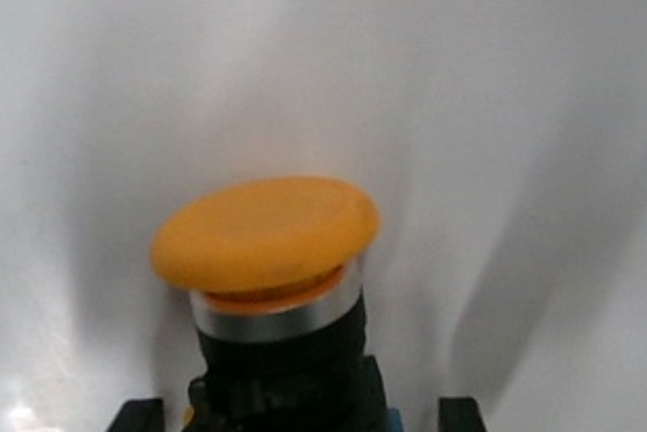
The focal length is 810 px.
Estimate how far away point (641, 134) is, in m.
0.152
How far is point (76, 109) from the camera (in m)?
0.146
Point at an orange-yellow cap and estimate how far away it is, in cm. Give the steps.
Position in the image: (268, 232)
Edges: (150, 259), (375, 214)
Apparent size = √((375 - 150)² + (259 - 214)²) = 229 px
Real size ≈ 3.7 cm
Distance = focal length · real size / apparent size = 810 · 3.7 / 229 = 13.1 cm
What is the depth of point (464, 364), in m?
0.162
